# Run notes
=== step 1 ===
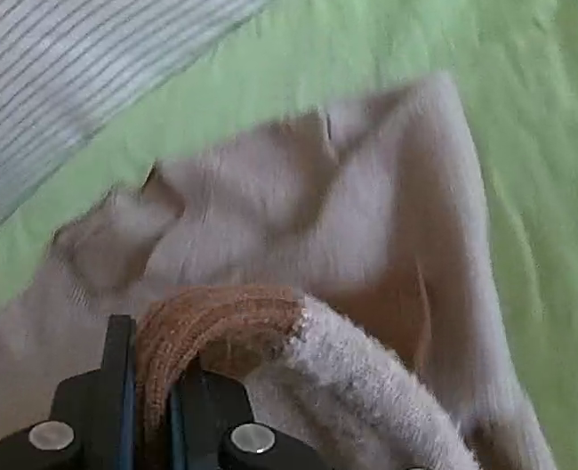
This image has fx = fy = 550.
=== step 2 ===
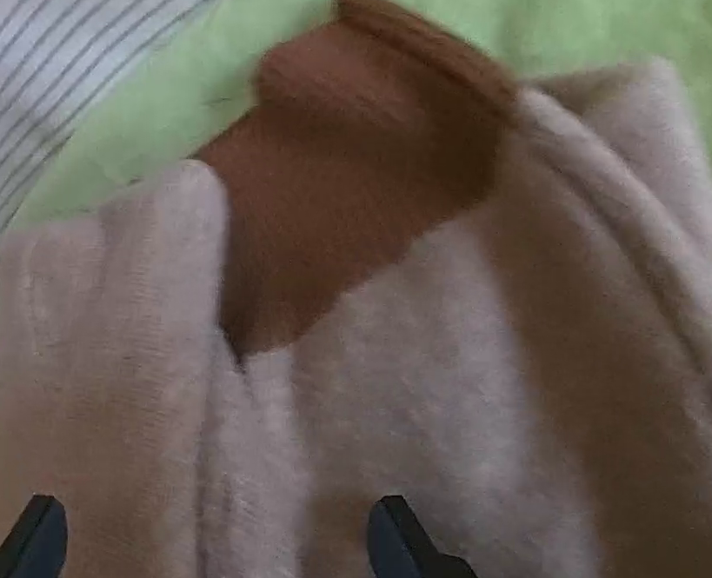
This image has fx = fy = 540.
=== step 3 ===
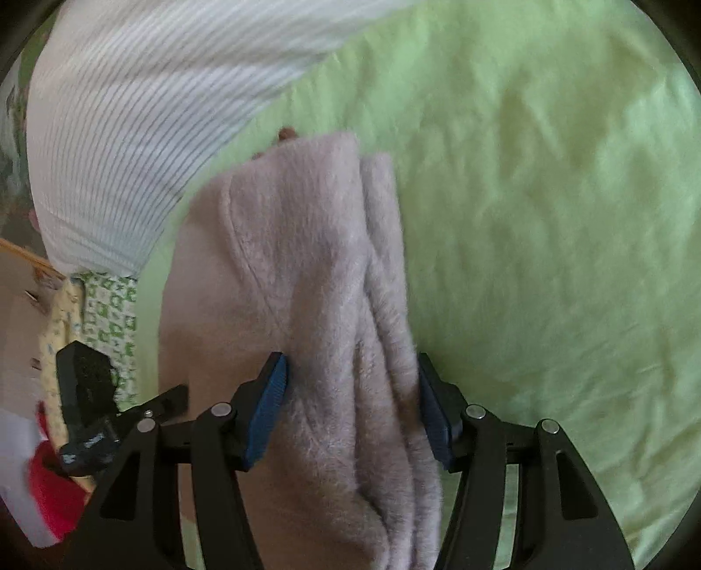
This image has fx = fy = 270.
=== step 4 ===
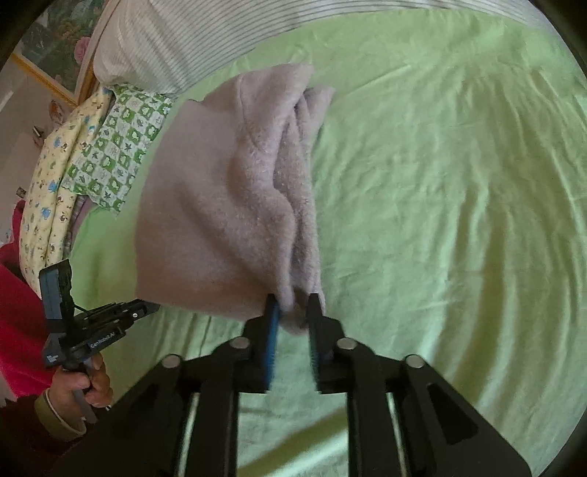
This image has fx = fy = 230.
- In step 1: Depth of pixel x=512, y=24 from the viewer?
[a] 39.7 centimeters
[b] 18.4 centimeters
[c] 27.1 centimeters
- c
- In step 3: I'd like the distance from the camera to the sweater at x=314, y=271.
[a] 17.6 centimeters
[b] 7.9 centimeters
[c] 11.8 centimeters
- c
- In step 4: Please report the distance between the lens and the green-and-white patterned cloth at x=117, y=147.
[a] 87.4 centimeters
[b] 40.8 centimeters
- b
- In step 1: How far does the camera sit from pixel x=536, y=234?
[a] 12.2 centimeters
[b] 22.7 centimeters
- b
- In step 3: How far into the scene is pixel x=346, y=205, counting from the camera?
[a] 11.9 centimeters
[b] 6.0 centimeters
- a
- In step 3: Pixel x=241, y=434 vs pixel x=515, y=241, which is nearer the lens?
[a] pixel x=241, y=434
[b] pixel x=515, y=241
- a
